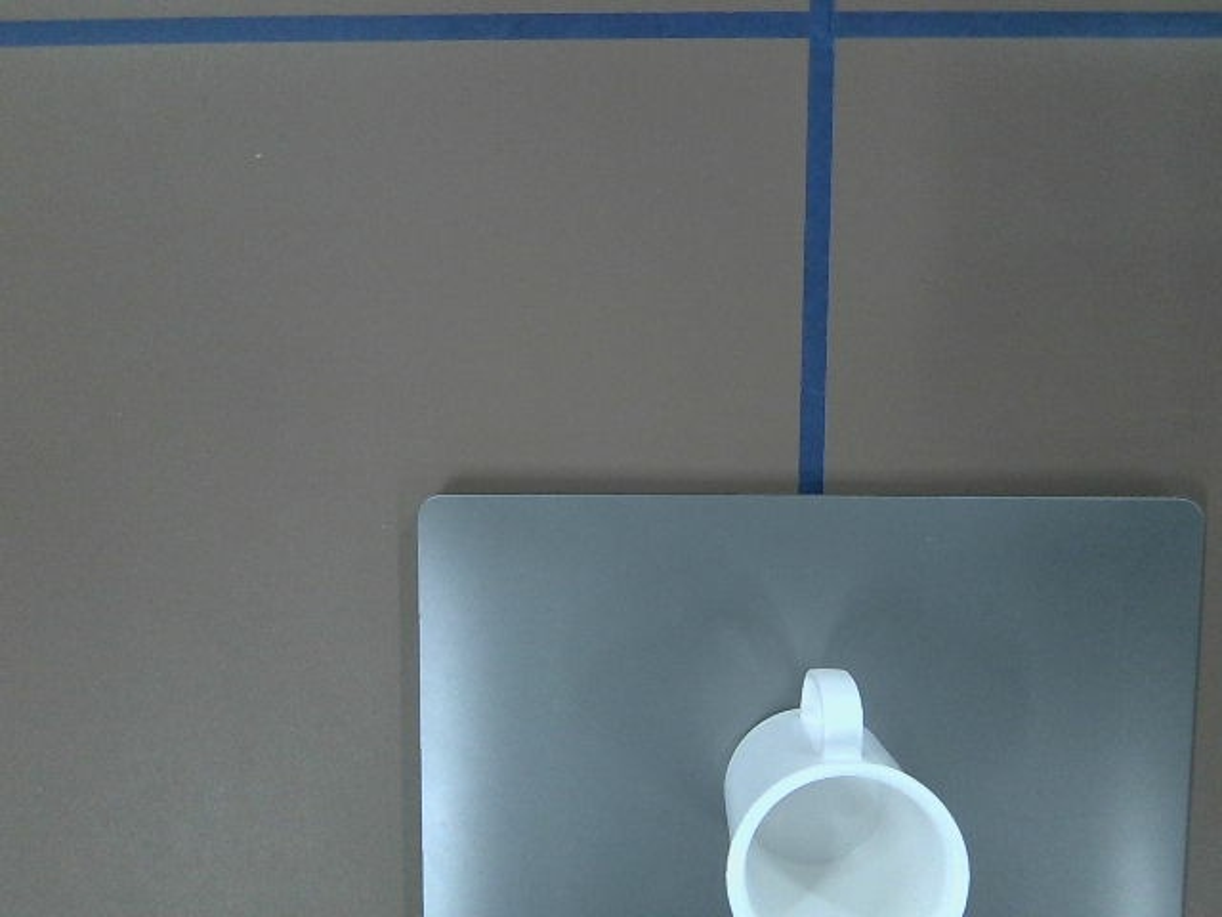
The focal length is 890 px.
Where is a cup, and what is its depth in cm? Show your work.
Pixel: (837, 835)
Opposite edges: (724, 792), (930, 792)
Size in the image = 930 - 724 = 206 px
Physical size ≈ 7.4 cm
Depth = focal length · physical size / size in the image = 890 · 7.4 / 206 = 32.0 cm
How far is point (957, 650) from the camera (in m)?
0.349
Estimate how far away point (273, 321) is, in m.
0.359
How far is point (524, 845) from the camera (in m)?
0.360
